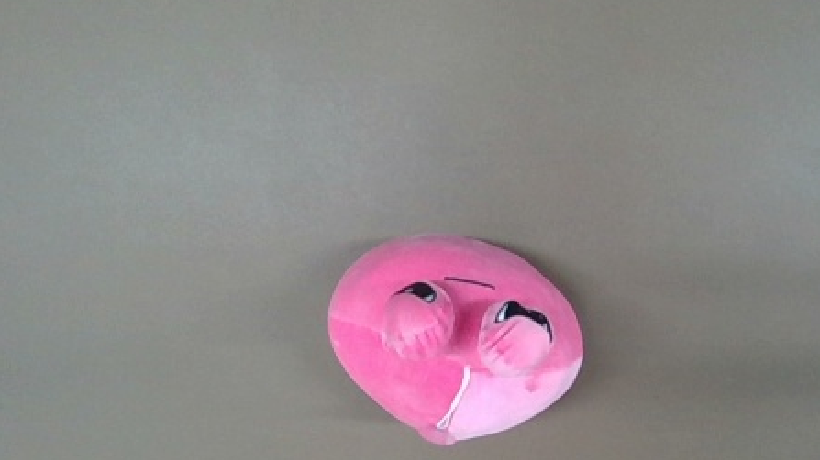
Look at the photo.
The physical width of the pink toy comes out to 17 centimetres.
